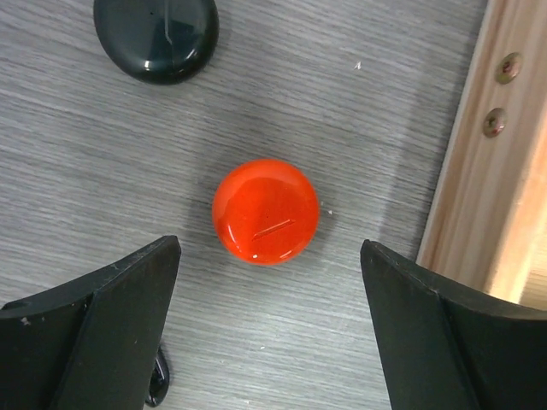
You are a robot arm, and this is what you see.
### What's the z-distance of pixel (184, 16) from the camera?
0.129 m

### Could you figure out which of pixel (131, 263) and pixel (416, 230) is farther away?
Pixel (416, 230)

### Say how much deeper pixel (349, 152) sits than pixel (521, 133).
0.040 m

